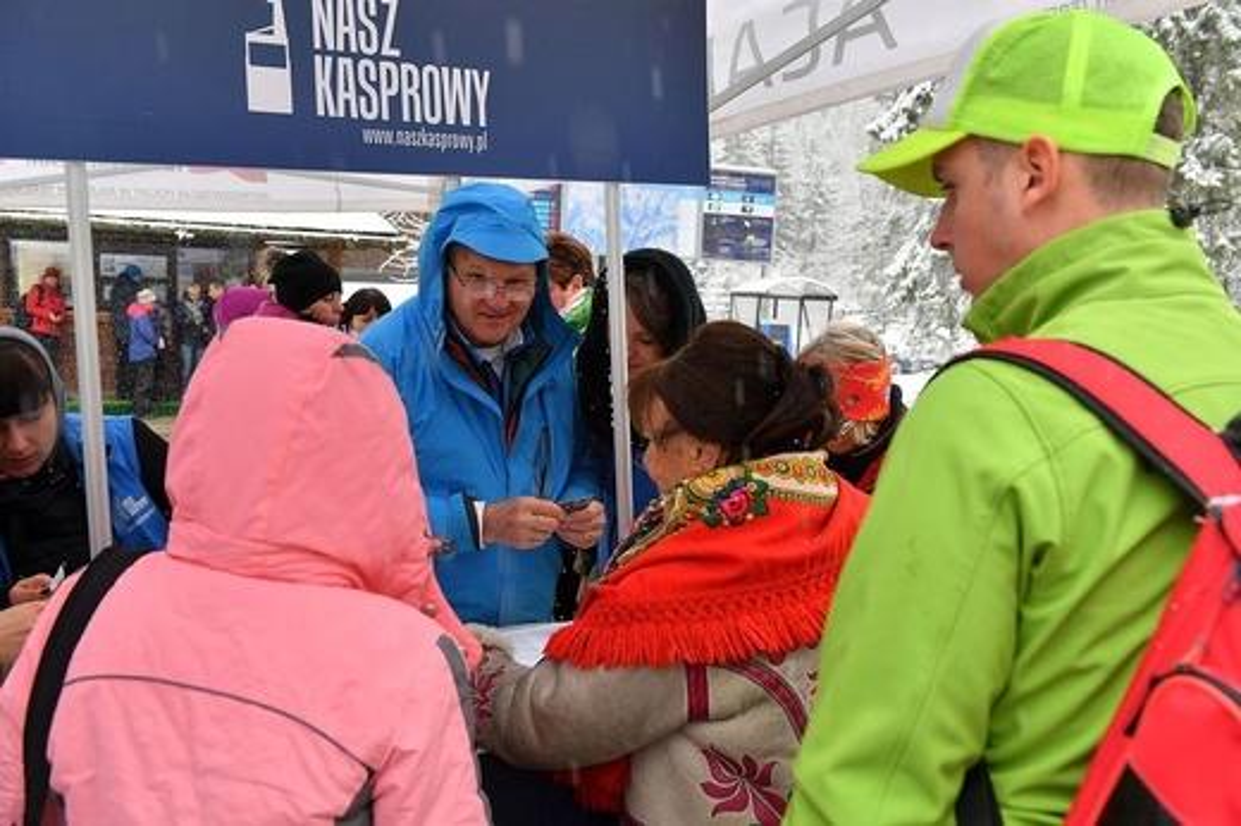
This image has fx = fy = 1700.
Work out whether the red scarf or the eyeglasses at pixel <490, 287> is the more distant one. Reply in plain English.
From the camera's viewpoint, the farther of the red scarf and the eyeglasses at pixel <490, 287> is the eyeglasses.
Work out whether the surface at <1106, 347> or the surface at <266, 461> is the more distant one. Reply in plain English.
From the camera's viewpoint, the farther of the surface at <1106, 347> and the surface at <266, 461> is the surface at <266, 461>.
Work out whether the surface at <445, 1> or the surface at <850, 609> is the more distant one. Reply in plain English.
From the camera's viewpoint, the farther of the surface at <445, 1> and the surface at <850, 609> is the surface at <445, 1>.
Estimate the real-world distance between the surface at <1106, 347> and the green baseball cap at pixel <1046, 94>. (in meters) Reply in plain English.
A straight line from the surface at <1106, 347> to the green baseball cap at pixel <1046, 94> would be 0.25 m long.
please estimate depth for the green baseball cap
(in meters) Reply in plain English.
In camera coordinates, the green baseball cap has a depth of 1.57 m.
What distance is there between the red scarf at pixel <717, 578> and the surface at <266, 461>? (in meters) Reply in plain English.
The vector from the red scarf at pixel <717, 578> to the surface at <266, 461> has a length of 0.53 m.
